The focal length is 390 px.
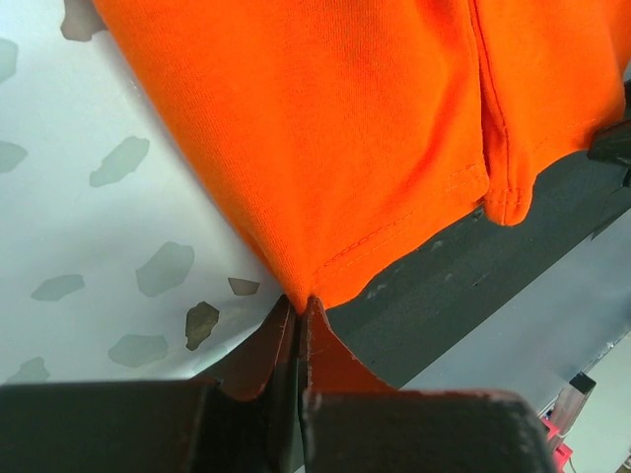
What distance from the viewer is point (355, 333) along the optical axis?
0.183m

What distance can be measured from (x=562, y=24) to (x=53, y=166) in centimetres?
17.8

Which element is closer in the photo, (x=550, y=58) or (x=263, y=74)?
(x=263, y=74)

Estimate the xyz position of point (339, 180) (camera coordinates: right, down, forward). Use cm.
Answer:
(0.6, -1.9, 12.4)

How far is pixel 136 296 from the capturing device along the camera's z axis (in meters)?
0.113

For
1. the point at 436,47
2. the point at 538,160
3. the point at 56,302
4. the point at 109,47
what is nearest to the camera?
the point at 109,47

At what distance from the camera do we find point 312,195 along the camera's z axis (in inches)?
4.77

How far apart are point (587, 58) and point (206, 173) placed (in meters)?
0.164

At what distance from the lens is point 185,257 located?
116mm

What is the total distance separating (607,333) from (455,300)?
19.98 inches

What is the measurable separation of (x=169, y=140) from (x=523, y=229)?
0.683 ft

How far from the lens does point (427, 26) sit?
11.7 cm

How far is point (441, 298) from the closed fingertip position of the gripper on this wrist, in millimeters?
100

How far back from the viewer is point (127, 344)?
11.9 centimetres

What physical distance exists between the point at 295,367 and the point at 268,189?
49 mm

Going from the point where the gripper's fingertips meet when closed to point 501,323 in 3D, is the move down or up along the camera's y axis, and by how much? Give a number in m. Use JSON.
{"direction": "down", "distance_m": 0.039}

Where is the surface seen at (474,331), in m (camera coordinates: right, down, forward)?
(0.106, 0.064, 0.265)

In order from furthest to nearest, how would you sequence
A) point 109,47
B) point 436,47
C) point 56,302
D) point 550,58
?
point 550,58, point 436,47, point 56,302, point 109,47

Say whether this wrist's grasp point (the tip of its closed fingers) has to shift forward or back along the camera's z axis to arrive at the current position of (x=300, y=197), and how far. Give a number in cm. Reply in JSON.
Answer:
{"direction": "back", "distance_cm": 3.0}

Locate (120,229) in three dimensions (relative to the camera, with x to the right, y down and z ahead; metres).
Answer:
(-0.053, -0.003, 0.101)

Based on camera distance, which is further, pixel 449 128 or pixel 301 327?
pixel 449 128

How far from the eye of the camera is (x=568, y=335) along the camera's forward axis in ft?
1.432

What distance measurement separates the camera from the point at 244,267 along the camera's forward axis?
0.428 ft

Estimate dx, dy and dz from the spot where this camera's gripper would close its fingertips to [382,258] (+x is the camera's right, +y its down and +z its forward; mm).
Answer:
(32, -17, 4)

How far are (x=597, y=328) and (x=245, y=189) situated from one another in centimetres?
58.3

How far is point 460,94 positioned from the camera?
135mm

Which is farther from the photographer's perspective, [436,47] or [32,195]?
[436,47]
